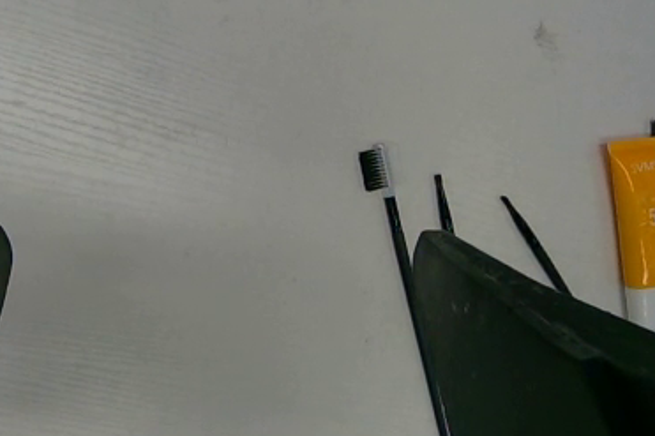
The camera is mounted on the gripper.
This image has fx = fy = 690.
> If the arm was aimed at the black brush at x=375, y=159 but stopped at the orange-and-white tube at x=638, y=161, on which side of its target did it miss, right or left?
right
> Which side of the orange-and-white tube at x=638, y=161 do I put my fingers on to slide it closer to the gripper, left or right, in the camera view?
right
